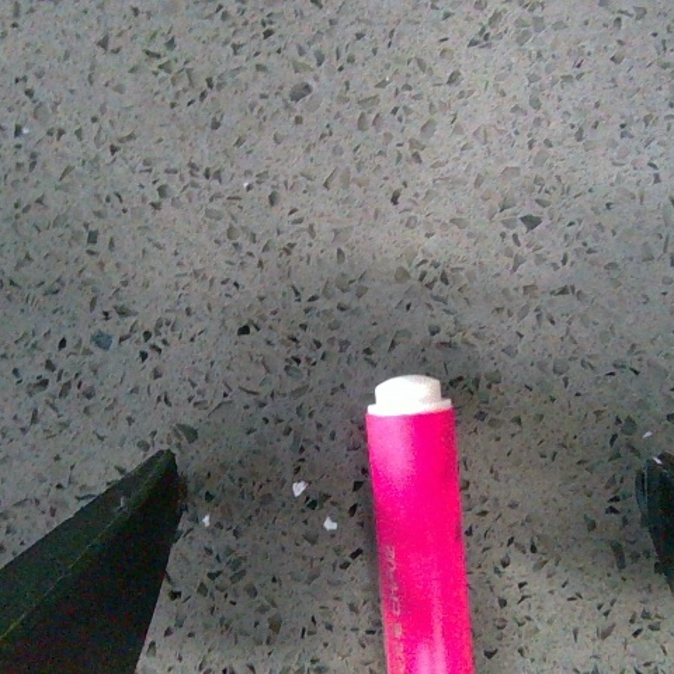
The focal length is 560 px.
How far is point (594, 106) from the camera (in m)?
0.109
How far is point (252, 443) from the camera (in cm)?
10.5
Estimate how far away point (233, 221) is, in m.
0.107
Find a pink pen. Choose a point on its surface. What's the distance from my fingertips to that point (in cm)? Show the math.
Where the fingertips would meet: pixel (399, 469), depth ≈ 10.0 cm
Pink pen: pixel (413, 450), depth ≈ 9.3 cm
Ahead = object depth − fingertip depth = 9.3 − 10.0 = -0.7 cm
Right of the fingertips ≈ 0.2 cm
Down from the fingertips ≈ -0.5 cm
Distance = √(ahead² + right² + down²) = √((-0.7)² + 0.2² + (-0.5)²) = 0.9 cm
